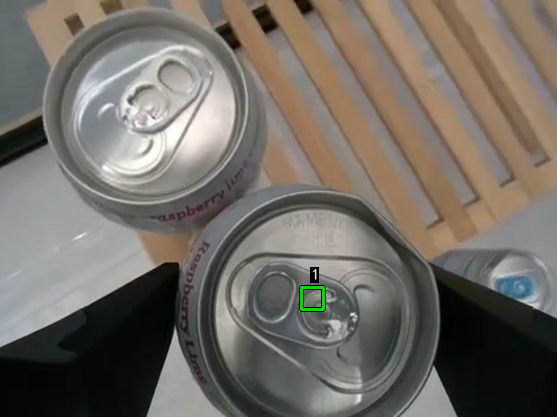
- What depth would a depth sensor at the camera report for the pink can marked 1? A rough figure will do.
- 8 centimetres
